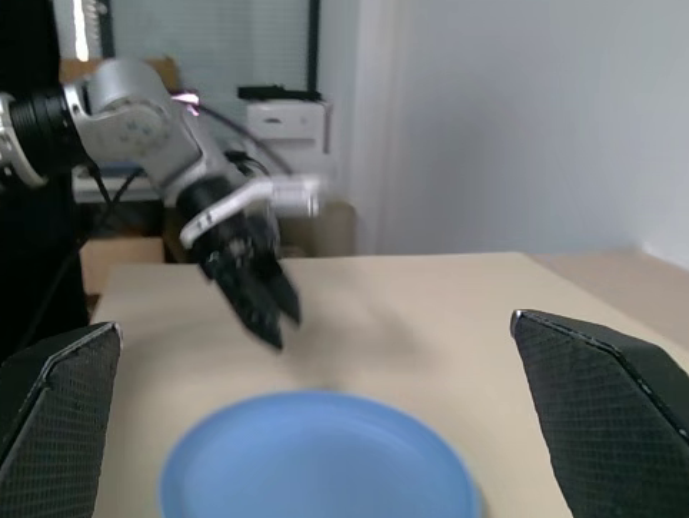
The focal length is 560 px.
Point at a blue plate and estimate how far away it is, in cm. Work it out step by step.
Position in the image: (318, 508)
Edges: (160, 507), (482, 507)
Size in pixels = 482 - 160 = 322 px
Real size ≈ 18.0 cm
Distance from the camera = focal length × real size / size in pixels = 560 × 18.0 / 322 = 31.3 cm
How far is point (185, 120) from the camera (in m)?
0.421
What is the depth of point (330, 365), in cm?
48.7
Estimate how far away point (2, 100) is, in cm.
38.3
